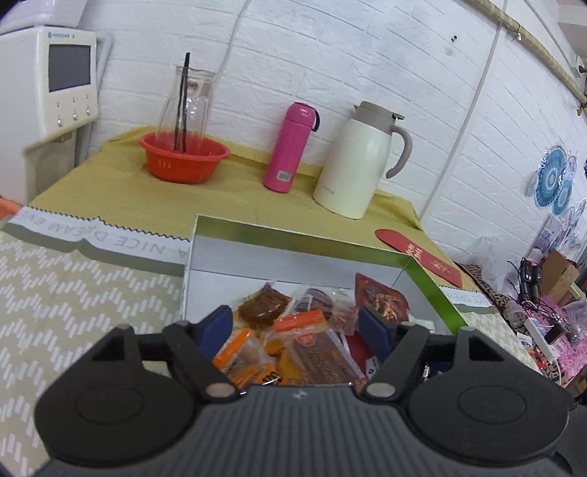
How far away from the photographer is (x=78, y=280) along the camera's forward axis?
196 millimetres

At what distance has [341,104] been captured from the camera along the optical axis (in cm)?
57.6

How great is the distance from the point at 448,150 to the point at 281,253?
66.4 cm

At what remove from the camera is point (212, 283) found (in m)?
0.27

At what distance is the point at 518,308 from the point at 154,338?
100.3 cm

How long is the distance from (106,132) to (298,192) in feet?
1.64

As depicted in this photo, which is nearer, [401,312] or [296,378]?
[296,378]

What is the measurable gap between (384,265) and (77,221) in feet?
1.32

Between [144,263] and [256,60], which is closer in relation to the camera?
[144,263]

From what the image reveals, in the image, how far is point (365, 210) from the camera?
63.1 centimetres

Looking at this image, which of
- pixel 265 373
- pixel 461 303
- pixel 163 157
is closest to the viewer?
pixel 265 373

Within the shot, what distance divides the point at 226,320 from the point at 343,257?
0.688 ft

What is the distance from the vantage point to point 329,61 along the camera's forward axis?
1.690ft

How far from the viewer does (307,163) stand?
2.104ft

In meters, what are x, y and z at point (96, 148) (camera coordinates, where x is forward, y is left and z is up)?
(0.496, 0.503, 0.233)

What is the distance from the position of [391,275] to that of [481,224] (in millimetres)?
758

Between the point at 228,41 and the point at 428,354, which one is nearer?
the point at 428,354

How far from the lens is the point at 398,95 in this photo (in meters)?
0.58

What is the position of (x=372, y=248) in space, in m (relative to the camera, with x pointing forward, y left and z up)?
(0.323, -0.084, -0.006)

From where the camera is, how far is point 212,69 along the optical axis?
0.48 metres

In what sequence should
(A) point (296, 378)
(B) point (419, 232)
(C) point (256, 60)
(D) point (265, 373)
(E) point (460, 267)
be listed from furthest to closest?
(E) point (460, 267) → (B) point (419, 232) → (C) point (256, 60) → (A) point (296, 378) → (D) point (265, 373)

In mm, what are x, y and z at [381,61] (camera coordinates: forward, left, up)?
(529, -188, 435)

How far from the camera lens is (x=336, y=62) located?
51.8 centimetres
